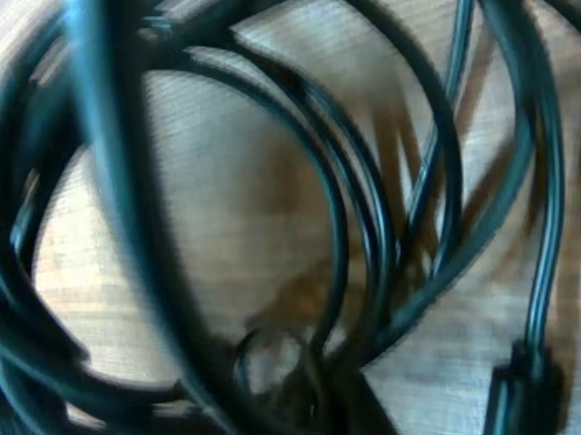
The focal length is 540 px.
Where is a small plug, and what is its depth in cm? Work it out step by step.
Pixel: (525, 399)
Edge pixels: (487, 417), (559, 428)
Size in pixels = sqrt((559 - 487)^2 + (428 - 417)^2) = 73 px
Physical size: about 1.4 cm
Depth = focal length * physical size / size in pixels = 540 * 1.4 / 73 = 10.4 cm
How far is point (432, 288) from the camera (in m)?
0.116
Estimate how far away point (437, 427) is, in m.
0.123
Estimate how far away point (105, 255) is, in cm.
21.3
